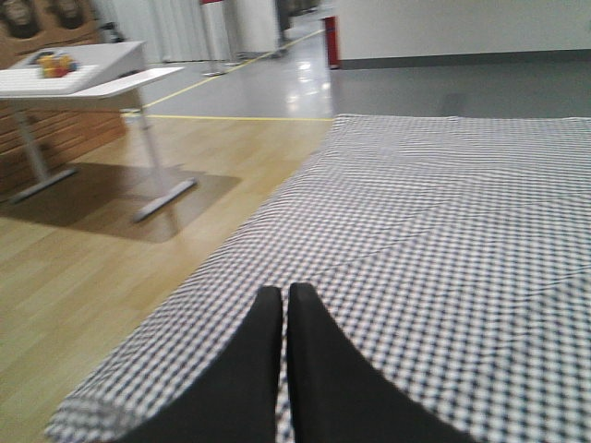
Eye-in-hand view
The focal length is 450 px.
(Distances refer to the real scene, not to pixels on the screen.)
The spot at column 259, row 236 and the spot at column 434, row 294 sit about 0.429 m from each other.
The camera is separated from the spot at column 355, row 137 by 1.611 m.
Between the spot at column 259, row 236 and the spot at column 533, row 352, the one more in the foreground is the spot at column 533, row 352.
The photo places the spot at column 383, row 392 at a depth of 0.071 m.
